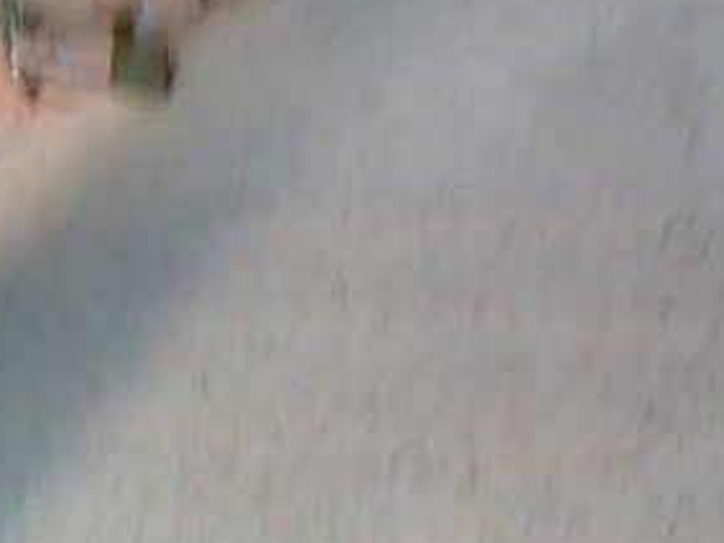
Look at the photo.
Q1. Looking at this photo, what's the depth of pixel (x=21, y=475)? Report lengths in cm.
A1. Roughly 44.6 centimetres.

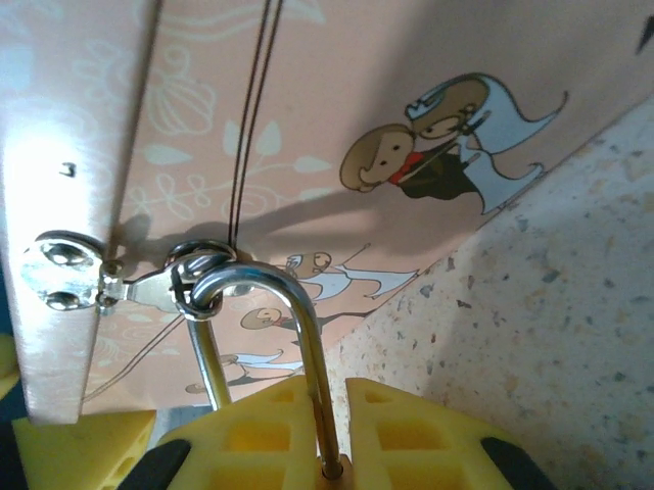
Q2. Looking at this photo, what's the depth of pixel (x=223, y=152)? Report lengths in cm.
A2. Roughly 6.0 centimetres.

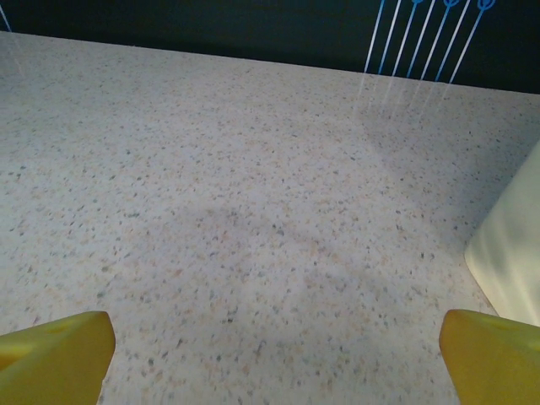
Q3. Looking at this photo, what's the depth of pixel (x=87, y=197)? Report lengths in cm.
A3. Roughly 23.7 centimetres.

